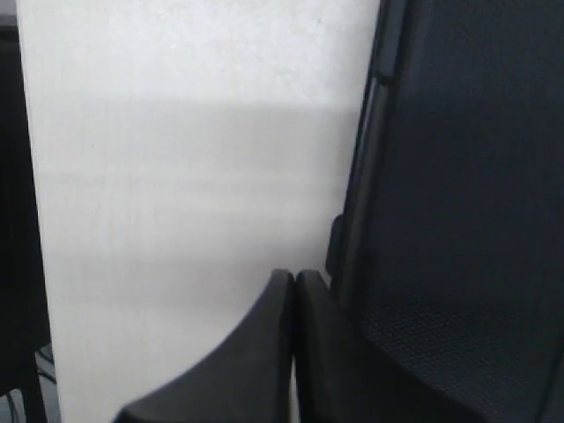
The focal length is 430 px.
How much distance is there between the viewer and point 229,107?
0.195m

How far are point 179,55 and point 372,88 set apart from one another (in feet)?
0.279

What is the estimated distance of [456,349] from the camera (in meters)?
0.196

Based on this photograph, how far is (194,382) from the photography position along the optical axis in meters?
0.064

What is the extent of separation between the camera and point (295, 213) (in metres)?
0.206

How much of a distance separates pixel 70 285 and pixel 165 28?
13.2 cm

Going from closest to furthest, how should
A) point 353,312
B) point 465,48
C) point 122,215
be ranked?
point 465,48 → point 353,312 → point 122,215

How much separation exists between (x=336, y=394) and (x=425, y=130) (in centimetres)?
12.6

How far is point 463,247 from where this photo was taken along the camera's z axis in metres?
0.175

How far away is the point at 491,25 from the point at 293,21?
7.7cm

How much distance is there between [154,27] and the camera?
18.7cm

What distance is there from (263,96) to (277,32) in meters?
0.027

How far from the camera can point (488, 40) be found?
6.35 inches

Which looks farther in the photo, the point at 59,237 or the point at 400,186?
the point at 59,237

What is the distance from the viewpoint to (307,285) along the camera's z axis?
105 millimetres

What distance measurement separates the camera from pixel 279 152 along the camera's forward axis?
200mm

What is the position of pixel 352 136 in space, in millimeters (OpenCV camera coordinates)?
(33, -27, 198)

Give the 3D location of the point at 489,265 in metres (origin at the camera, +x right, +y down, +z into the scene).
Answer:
(0.084, 0.029, 0.178)

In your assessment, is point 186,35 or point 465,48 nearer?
point 465,48

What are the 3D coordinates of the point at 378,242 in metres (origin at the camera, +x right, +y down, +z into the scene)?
(0.039, 0.019, 0.175)

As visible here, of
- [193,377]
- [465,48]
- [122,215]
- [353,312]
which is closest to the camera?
[193,377]
